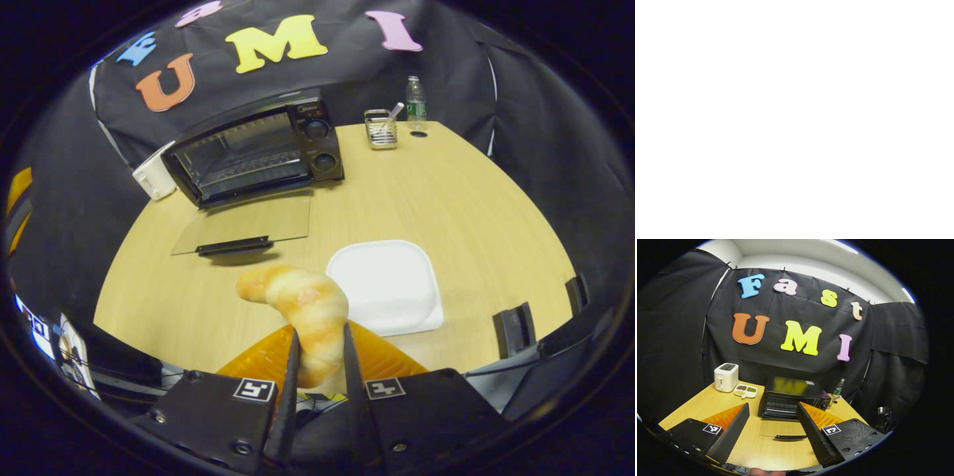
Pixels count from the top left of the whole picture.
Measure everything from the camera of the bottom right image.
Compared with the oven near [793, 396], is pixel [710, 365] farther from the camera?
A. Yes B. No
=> A
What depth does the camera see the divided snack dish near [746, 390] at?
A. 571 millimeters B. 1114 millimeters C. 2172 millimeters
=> A
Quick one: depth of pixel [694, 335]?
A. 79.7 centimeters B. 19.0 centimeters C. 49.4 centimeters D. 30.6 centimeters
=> C
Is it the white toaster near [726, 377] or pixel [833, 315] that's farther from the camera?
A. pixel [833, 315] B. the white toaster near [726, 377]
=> A
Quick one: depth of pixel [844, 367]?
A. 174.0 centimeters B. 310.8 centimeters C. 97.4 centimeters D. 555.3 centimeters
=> C
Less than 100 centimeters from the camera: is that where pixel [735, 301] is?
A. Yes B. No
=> A
